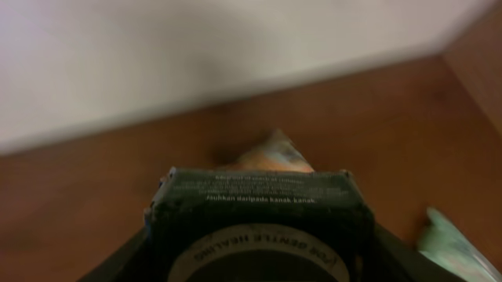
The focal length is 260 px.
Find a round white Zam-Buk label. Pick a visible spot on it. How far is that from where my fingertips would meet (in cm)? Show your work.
Where the fingertips would meet: pixel (248, 233), depth ≈ 9.5 cm
Round white Zam-Buk label: pixel (249, 251), depth ≈ 6.7 cm
Forward = object depth − fingertip depth = 6.7 − 9.5 = -2.8 cm
Right of the fingertips ≈ 0.1 cm
Down from the fingertips ≈ -0.5 cm
Distance = √(forward² + right² + down²) = √((-2.8)² + 0.1² + (-0.5)²) = 2.8 cm
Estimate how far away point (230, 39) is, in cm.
26.3
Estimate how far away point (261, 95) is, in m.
0.367
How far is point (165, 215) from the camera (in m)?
0.066
